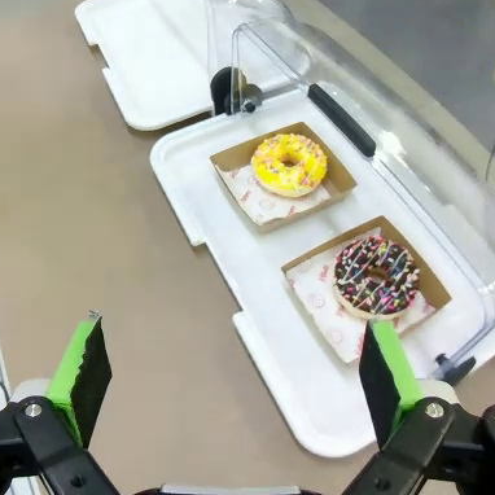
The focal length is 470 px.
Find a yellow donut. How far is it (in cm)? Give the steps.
Pixel: (289, 163)
Edges: (252, 165), (325, 165)
Size in the image = 325 − 252 = 73 px
Real size ≈ 9.3 cm
Depth = focal length × real size ÷ size in the image = 470 × 9.3 ÷ 73 = 59.9 cm
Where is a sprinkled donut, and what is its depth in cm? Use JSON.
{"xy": [376, 271], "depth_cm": 46.6}
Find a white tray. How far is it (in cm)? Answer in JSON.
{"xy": [318, 394], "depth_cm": 42.7}
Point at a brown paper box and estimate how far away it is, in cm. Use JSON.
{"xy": [338, 183], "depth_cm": 57.2}
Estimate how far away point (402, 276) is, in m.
0.460
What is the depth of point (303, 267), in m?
0.512
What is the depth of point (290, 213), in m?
0.558
